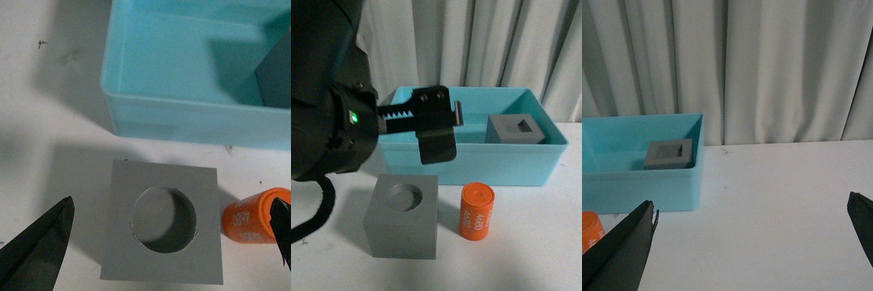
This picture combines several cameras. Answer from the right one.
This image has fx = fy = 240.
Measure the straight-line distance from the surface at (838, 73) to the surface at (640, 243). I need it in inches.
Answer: approximately 23.4 inches
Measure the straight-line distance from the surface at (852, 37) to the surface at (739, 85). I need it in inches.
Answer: approximately 10.2 inches
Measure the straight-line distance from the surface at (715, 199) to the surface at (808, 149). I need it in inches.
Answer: approximately 11.7 inches
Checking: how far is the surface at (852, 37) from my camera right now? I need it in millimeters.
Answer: approximately 517 millimeters
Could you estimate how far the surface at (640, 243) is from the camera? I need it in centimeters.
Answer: approximately 8.5 centimeters
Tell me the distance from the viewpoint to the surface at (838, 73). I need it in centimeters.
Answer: approximately 56.3 centimeters
